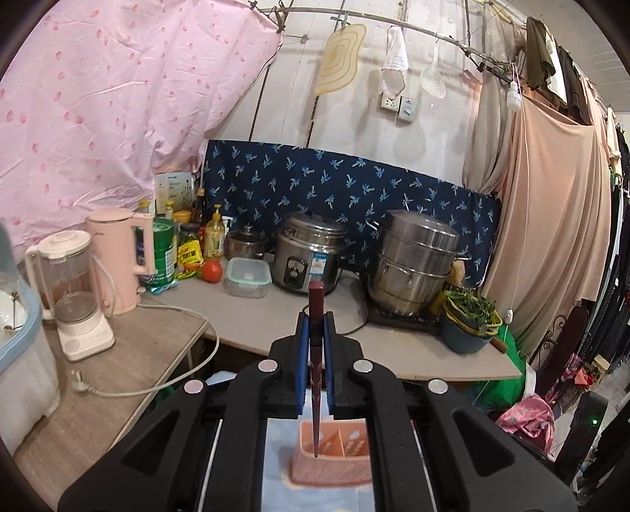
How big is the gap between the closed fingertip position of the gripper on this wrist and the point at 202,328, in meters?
0.506

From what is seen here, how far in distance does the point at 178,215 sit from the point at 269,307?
546 millimetres

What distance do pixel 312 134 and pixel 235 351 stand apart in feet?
3.171

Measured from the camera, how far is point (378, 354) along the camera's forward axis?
2.048 ft

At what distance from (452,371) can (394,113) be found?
1.113m

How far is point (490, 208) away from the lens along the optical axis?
940 mm

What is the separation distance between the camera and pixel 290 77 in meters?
0.956

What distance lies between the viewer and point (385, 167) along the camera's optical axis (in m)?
0.958

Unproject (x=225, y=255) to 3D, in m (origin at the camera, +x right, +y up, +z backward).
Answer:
(-0.381, 0.000, -0.978)

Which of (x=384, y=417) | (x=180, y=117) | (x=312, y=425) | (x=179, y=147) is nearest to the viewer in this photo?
(x=384, y=417)

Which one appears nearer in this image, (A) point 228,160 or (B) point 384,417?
(B) point 384,417

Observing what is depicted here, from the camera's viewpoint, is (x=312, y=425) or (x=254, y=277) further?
(x=254, y=277)

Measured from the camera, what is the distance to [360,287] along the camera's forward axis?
40.63 inches

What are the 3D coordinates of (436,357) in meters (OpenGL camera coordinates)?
(0.377, -0.319, -0.639)

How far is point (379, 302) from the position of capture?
0.791m

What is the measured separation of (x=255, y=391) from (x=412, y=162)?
47.63 inches

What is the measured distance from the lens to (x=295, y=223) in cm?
80.2

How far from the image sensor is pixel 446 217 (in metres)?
1.009

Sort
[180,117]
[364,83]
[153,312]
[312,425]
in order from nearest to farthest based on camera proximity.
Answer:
[312,425] < [153,312] < [180,117] < [364,83]

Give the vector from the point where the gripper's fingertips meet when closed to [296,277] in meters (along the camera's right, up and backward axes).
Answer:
(-0.064, -0.039, -0.679)

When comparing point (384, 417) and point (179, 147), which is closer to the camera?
point (384, 417)

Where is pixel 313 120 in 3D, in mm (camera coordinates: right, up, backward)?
(-10, 640, -1023)

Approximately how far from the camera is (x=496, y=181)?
2.980ft

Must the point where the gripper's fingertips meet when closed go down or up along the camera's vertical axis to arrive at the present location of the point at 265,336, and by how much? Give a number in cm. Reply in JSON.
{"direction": "down", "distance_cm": 17.9}

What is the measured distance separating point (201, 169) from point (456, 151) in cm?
129.1

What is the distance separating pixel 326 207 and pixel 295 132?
0.402m

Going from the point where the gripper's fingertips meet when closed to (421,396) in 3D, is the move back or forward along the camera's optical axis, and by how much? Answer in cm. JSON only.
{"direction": "back", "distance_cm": 6.9}
